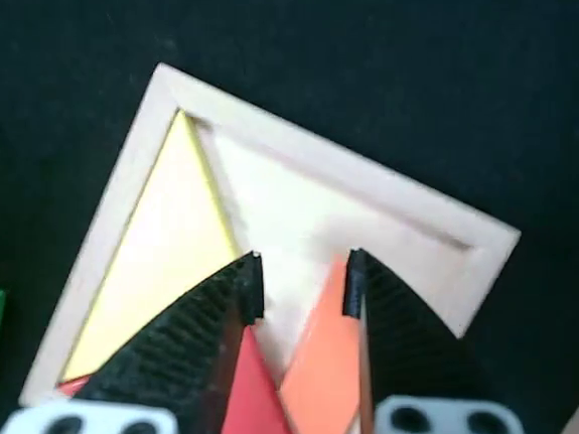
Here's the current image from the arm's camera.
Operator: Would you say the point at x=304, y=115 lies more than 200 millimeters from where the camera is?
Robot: No.
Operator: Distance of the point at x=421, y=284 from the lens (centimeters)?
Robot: About 15.6 centimeters.
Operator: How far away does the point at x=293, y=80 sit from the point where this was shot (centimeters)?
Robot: About 14.9 centimeters.
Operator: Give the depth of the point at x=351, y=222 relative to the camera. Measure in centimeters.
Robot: About 15.3 centimeters.
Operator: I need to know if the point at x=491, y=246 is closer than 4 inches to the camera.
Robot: No.
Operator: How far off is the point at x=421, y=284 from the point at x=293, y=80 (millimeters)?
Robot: About 81 millimeters.
